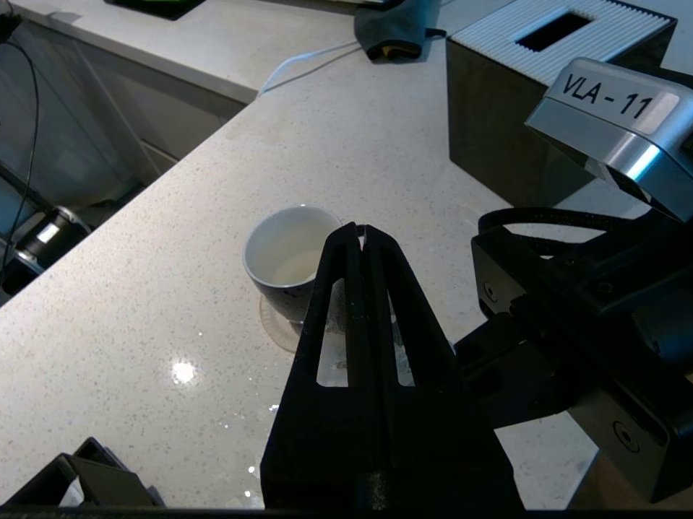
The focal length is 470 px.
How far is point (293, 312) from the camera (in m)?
0.417
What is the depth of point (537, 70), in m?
0.382
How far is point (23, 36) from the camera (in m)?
1.256
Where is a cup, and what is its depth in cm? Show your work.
Location: (285, 242)
Endpoints: (267, 300), (304, 205)
Size in pixels = √((304 - 267)² + (300 - 205)²) = 102 px
True size ≈ 9.4 cm
Distance = focal length × true size / size in pixels = 470 × 9.4 / 102 = 43.3 cm
